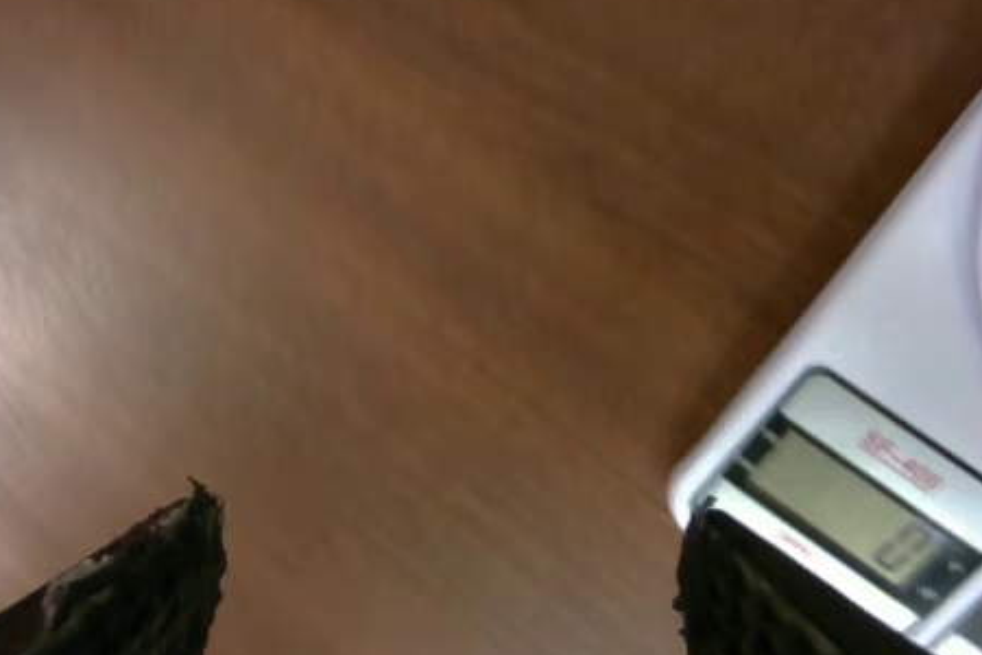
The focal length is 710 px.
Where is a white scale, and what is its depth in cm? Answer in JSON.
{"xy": [930, 450], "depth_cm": 18.6}
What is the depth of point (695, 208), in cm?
21.4
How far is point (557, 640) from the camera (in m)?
0.227
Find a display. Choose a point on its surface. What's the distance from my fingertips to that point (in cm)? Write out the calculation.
Where the fingertips would meet: at (457, 542), depth ≈ 9.5 cm
Display: at (882, 533), depth ≈ 19.2 cm
Ahead = object depth − fingertip depth = 19.2 − 9.5 = 9.7 cm
Right of the fingertips ≈ 11.5 cm
Down from the fingertips ≈ 3.2 cm
Total distance = √(ahead² + right² + down²) = √(9.7² + 11.5² + 3.2²) = 15.4 cm
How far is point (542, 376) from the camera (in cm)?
22.4
